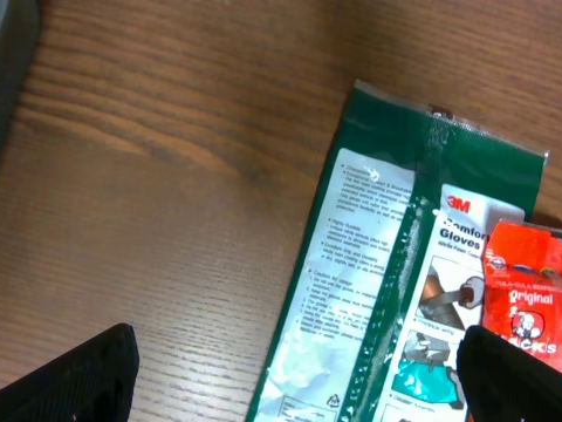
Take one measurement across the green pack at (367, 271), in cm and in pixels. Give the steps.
True size ~ 11.6 cm
Edge pixels: (301, 250), (480, 308)
Size in the image = sqrt((480 - 301)**2 + (308 - 250)**2) = 188 px
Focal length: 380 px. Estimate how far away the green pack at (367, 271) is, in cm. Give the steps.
Distance = focal length * true size / size in the image = 380 * 11.6 / 188 = 23.4 cm
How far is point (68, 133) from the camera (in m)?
0.24
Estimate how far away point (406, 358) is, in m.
0.23
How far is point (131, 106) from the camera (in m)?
0.24
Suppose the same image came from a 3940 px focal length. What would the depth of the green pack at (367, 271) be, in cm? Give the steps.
Distance = focal length * true size / size in the image = 3940 * 11.6 / 188 = 243.1 cm
